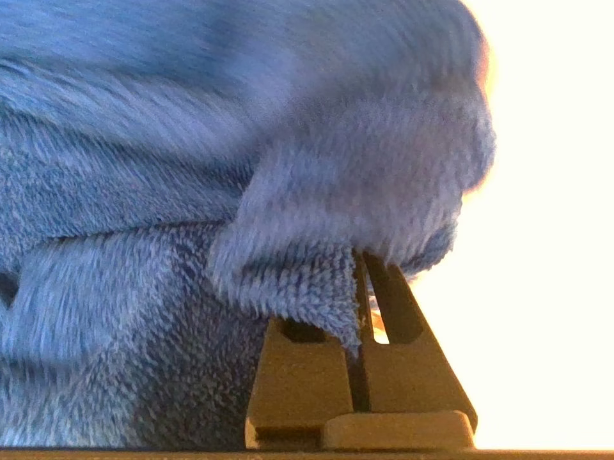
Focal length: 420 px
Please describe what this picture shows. A gripper at the bottom edge is up against a fuzzy, bunched-up blue cloth, with a bright, washed-out background on the right.
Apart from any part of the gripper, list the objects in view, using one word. Cloth
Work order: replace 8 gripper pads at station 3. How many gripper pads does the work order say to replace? The work order says to replace 8 gripper pads.
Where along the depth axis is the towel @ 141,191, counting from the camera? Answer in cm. 14.2
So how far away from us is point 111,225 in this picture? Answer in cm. 14.5
